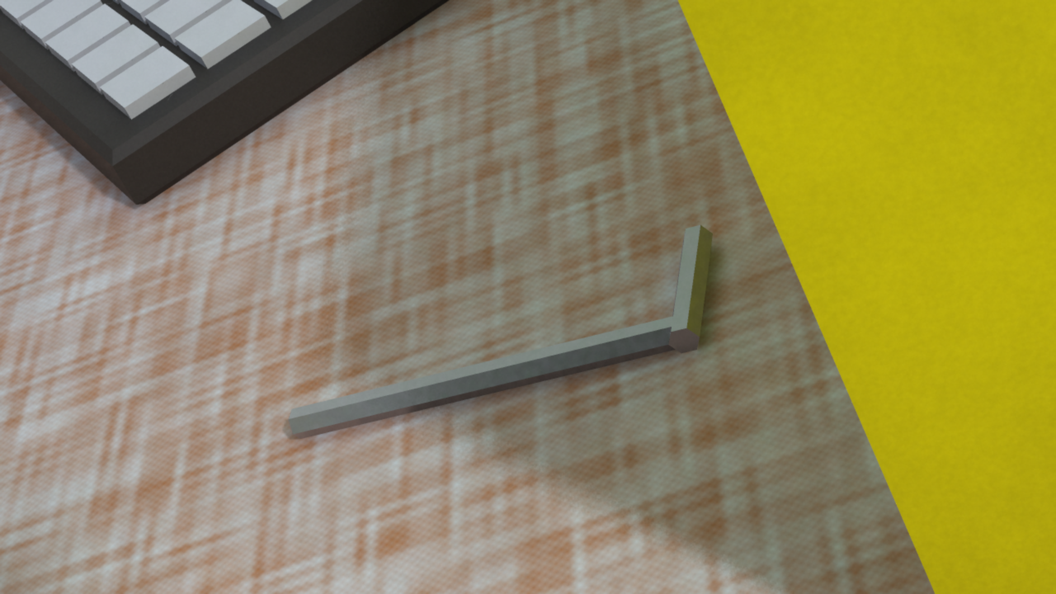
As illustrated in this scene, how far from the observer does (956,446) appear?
0.895 feet

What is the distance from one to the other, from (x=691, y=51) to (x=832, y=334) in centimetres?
19.0

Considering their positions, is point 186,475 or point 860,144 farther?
point 186,475

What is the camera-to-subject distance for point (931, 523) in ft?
0.917

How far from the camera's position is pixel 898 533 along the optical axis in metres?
0.323

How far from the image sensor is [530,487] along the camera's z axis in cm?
36.3

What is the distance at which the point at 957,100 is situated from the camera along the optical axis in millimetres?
246

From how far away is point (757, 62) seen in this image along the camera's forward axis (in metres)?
0.244

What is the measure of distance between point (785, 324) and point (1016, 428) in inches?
3.93

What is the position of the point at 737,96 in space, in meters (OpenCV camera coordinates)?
(0.022, -0.021, 0.246)

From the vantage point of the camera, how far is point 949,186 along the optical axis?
0.252m

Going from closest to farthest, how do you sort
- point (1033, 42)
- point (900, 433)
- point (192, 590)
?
point (1033, 42) → point (900, 433) → point (192, 590)

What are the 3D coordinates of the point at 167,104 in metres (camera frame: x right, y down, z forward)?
(-0.074, -0.039, 0.488)

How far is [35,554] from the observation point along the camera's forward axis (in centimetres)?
40.4

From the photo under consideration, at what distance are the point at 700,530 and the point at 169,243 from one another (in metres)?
0.169

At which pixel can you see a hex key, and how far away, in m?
(530,362), 0.381 m

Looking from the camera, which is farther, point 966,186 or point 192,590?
point 192,590
